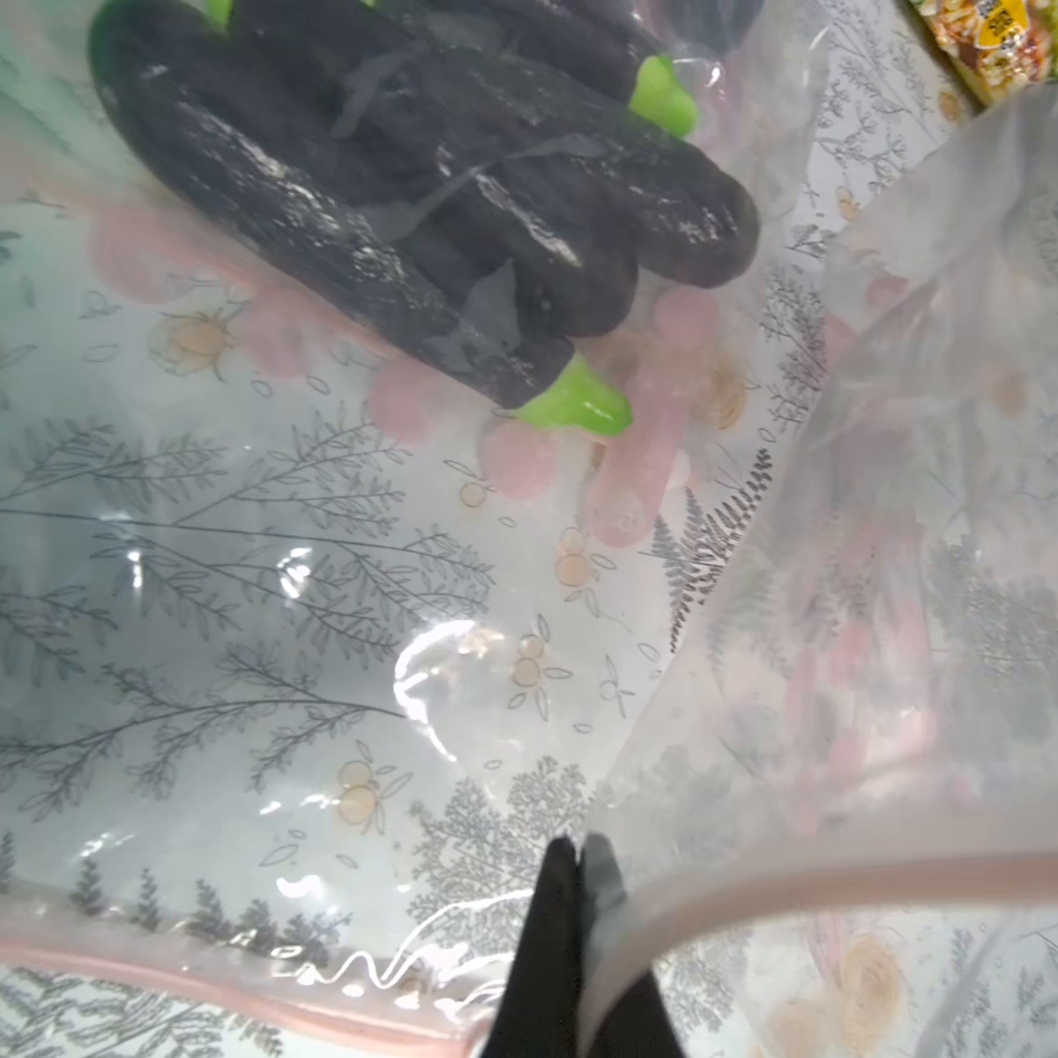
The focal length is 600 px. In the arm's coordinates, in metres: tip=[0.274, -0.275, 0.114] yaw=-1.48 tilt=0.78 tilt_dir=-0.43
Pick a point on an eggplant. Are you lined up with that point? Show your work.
Eggplant: at (246, 156)
Spot straight below the gripper: (429, 758)
Offset right in the image ≈ -0.060 m
Offset up in the image ≈ 0.145 m
Image right, in the arm's axes = (cos(yaw), sin(yaw)) = (cos(-1.48), sin(-1.48)) = (0.091, -0.996)
Image up, in the arm's axes = (-sin(yaw), cos(yaw)) = (0.996, 0.091)
Move = offset right * image right + offset up * image up = -0.060 * (0.091, -0.996) + 0.145 * (0.996, 0.091) = (0.139, 0.073) m
New position = tip + move = (0.274, -0.275) + (0.139, 0.073) = (0.413, -0.202) m
Length of the move = sqrt(0.139^2 + 0.073^2) = 0.157 m
Lined up (within 0.02 m)? 0.157 >= 0.02, so no
